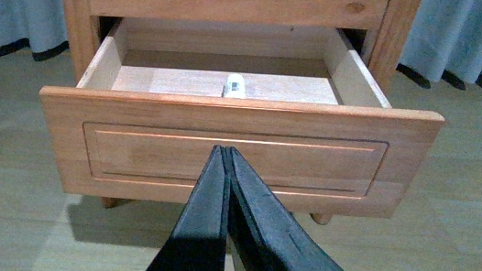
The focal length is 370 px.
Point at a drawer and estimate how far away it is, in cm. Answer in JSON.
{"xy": [136, 130], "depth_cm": 35.4}
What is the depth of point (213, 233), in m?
0.067
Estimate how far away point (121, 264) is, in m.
0.595
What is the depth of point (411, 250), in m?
0.630
